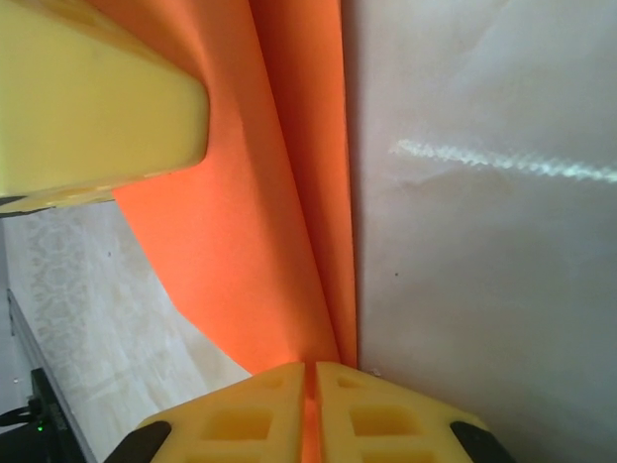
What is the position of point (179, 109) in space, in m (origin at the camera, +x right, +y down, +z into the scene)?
(-0.023, -0.021, 0.069)

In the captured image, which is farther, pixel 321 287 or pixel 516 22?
pixel 321 287

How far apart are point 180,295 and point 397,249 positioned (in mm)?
56

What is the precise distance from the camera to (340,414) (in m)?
0.065

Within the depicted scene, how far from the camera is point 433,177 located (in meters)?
0.073

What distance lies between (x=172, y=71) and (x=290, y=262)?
0.139 feet

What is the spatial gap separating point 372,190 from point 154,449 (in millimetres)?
60

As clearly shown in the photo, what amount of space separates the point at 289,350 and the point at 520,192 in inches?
2.25

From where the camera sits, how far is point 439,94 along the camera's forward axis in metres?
0.070

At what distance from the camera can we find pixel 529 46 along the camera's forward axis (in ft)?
0.194

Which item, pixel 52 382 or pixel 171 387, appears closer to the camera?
pixel 171 387

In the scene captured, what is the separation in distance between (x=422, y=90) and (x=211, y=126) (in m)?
0.040

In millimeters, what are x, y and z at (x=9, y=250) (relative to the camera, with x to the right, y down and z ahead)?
(-392, 25, 506)

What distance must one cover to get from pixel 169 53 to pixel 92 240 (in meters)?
0.190

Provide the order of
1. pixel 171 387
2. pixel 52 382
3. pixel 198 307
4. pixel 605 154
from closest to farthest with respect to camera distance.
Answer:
1. pixel 605 154
2. pixel 198 307
3. pixel 171 387
4. pixel 52 382

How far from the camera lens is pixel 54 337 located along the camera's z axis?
1.134 feet

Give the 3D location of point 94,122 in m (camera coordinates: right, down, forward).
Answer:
(-0.034, -0.018, 0.062)

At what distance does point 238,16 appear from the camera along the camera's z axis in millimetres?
74

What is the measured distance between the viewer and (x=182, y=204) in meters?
0.087

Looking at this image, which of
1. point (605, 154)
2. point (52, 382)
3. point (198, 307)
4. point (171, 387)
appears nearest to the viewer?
point (605, 154)

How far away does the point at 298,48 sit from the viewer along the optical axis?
81 millimetres

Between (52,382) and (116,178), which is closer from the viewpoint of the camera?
(116,178)

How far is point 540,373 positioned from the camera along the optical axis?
63mm
